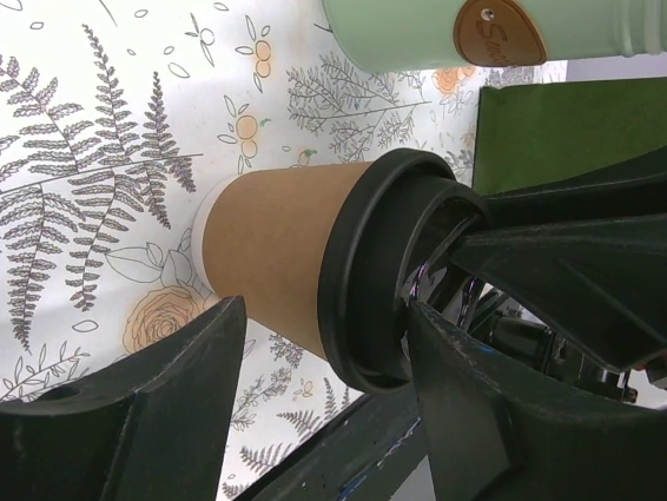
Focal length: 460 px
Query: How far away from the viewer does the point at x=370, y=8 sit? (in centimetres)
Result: 23.0 cm
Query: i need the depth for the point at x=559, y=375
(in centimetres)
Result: 45.5 cm
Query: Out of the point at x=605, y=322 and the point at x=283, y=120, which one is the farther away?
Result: the point at x=283, y=120
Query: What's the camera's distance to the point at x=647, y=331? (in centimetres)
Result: 16.6 cm
